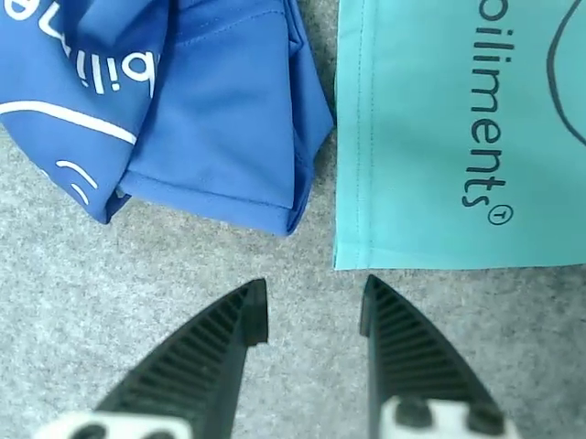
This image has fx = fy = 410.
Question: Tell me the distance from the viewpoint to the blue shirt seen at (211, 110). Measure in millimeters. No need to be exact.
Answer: 172 millimeters.

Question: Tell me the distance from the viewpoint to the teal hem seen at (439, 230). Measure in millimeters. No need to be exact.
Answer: 218 millimeters.

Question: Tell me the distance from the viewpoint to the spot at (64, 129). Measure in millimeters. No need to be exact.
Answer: 160 millimeters.

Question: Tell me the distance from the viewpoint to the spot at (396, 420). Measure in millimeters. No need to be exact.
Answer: 74 millimeters.

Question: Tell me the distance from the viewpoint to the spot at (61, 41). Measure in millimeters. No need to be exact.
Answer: 155 millimeters.

